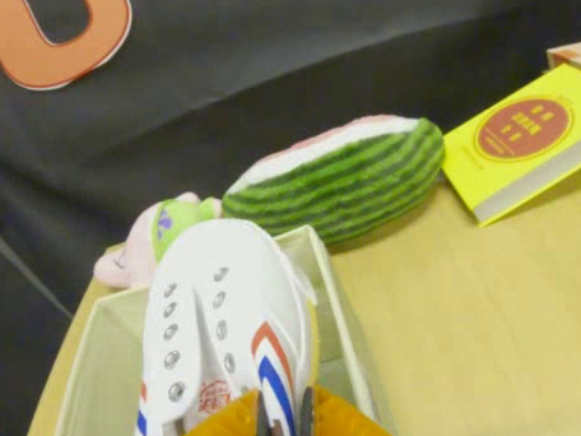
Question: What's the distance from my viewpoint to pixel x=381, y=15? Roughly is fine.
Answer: 64 centimeters

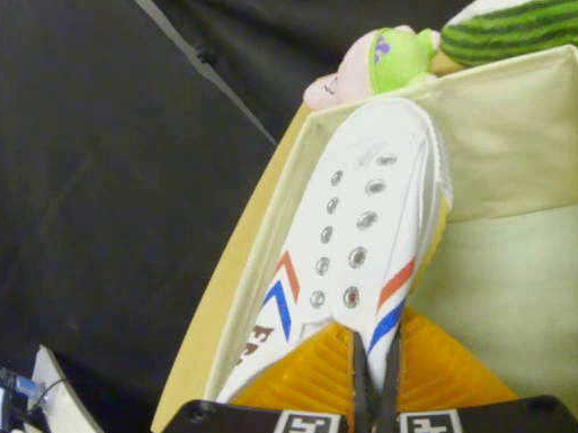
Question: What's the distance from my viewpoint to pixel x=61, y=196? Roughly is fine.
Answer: 70 centimeters

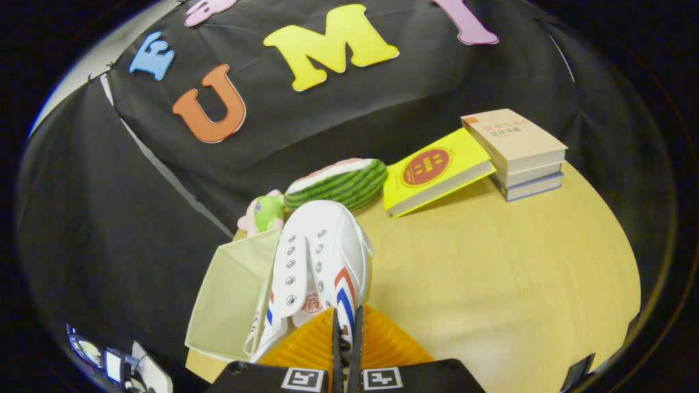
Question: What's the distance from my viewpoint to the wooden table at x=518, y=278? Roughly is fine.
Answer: 28 centimeters

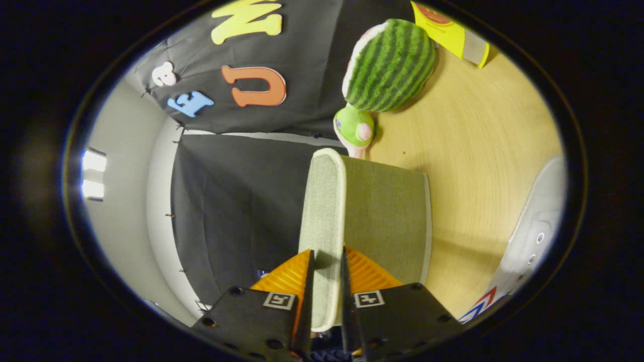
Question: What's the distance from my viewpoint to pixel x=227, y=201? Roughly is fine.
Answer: 101 centimeters

